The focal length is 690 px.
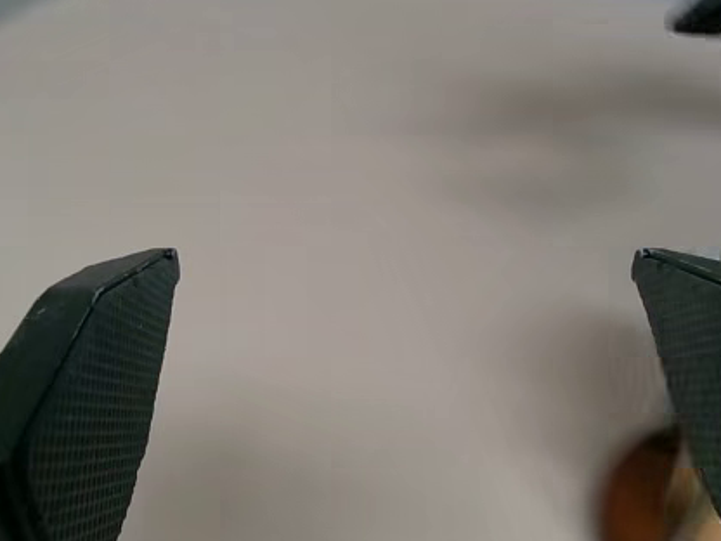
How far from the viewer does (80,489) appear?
6.9 centimetres

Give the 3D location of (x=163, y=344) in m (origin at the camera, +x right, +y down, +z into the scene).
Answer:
(-0.028, 0.010, 0.097)

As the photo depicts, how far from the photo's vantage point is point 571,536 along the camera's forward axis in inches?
10.83

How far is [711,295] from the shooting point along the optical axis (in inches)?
3.39

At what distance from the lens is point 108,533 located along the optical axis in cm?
7.6

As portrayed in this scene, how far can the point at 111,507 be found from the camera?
0.253 ft

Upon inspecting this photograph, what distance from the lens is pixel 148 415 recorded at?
0.090m

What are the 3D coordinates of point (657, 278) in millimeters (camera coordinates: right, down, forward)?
(43, 1, 101)

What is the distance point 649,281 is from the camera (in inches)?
4.10

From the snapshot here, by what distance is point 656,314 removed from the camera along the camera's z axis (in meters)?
0.102

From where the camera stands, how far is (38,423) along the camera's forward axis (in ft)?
0.203

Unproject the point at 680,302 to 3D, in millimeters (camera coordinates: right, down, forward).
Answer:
(43, 4, 95)
